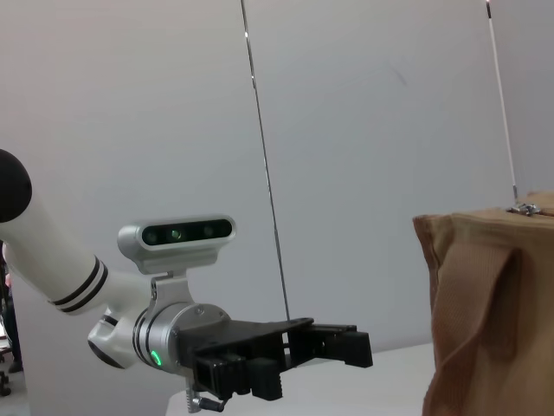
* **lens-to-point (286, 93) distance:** 81.9 centimeters
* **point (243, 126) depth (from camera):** 81.1 centimeters
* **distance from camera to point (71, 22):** 78.2 centimeters
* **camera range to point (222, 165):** 80.5 centimeters
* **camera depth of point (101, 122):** 78.5 centimeters
